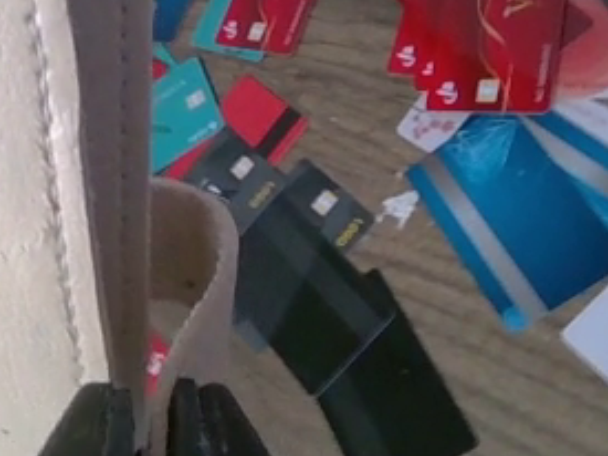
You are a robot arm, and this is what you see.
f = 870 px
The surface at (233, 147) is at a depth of 46 centimetres.
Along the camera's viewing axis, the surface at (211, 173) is 46 centimetres out.
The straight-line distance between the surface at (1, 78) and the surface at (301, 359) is 34 centimetres.
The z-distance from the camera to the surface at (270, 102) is 46 centimetres.
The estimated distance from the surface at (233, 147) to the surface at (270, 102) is 3 centimetres.
